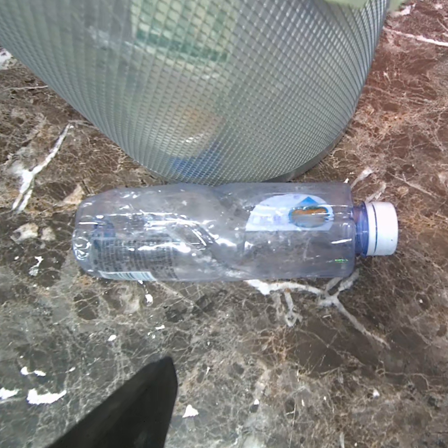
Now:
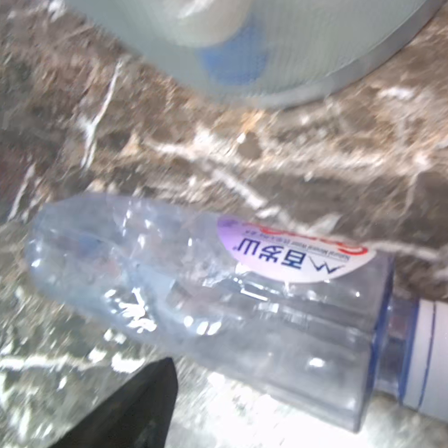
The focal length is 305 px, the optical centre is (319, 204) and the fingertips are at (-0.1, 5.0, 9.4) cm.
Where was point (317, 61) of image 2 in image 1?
[252, 173]
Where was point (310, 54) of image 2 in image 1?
[249, 169]
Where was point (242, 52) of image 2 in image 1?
[203, 162]
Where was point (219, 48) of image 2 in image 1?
[189, 159]
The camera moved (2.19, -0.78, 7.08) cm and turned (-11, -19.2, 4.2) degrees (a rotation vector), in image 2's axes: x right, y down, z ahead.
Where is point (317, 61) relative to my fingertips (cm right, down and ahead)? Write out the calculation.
Same point in image 1: (252, 173)
Lens distortion: small, but non-square pixels can throw off triangulation
Estimated depth ≈ 12.9 cm
Right of the camera ≈ -0.1 cm
Down from the camera ≈ -5.7 cm
Offset = (right, down, depth) − fingertips = (-0.1, -5.7, 12.9) − (-0.1, 5.0, 9.4) = (0.0, -10.7, 3.5) cm
If I closed now, would that point be between the fingertips? no
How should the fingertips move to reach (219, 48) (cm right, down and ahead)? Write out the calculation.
Same point in image 1: (189, 159)
Lens distortion: small
Corrected for the turn = (189, 159) rotated by (11, 19.2, -4.2) degrees = (291, 108)
Disparity in x = 291 − 219 = 72 px
Pixels from centre = 291 − 319 = -28 px
Depth = (focal length × move right − pixels from centre × move ahead) ÷ disparity = (305 × 2.19 − (-28) × 7.08) ÷ 72 = (667.95 − (-198.24)) ÷ 72 = 866.19 ÷ 72 = 12.0 cm
Right of the camera ≈ -4.0 cm
Down from the camera ≈ -5.8 cm
Offset = (right, down, depth) − fingertips = (-4.0, -5.8, 12.0) − (-0.1, 5.0, 9.4) = (-3.9, -10.8, 2.6) cm
If I closed now, would that point be between the fingertips? no
